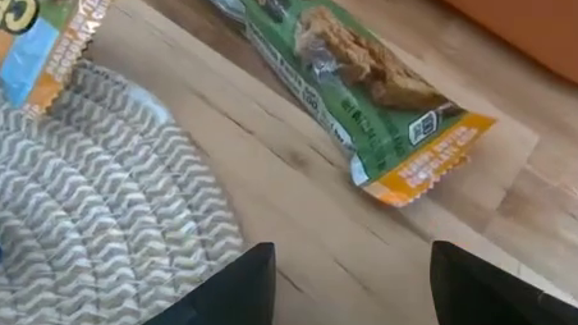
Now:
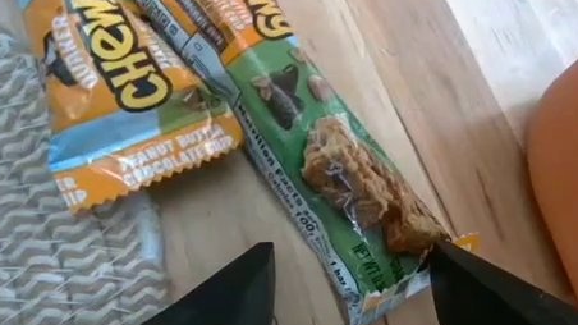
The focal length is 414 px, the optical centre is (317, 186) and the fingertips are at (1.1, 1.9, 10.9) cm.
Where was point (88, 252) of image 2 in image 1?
[120, 133]
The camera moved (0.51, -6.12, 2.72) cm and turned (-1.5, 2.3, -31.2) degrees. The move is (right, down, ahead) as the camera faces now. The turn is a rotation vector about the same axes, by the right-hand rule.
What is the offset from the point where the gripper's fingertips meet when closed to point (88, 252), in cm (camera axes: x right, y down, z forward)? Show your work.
Match in image 1: (120, 133)
Lens distortion: small
With the camera's turn undone = (120, 133) rotated by (1.5, -2.3, 31.2) degrees = (159, 20)
Shift in y = 20 − 252 = -232 px
Pixels from centre = 20 − 186 = -166 px
Depth = (focal length × move down − pixels from centre × move ahead) ÷ shift = (414 × (-6.12) − (-166) × 2.72) ÷ (-232) = (-2533.68 − (-451.52)) ÷ (-232) = -2082.16 ÷ (-232) = 9.0 cm
Right of the camera = (x − centre x) × depth ÷ focal length = (88 − 317) × 9.0 ÷ 414 = -5.0 cm
Down from the camera = (y − centre y) × depth ÷ focal length = (252 − 186) × 9.0 ÷ 414 = 1.4 cm
From the fingertips = (right, down, depth) − fingertips = (-5.0, 1.4, 9.0) − (1.1, 1.9, 10.9) = (-6.1, -0.5, -1.9) cm
Would closing now pinch that exact spot? no
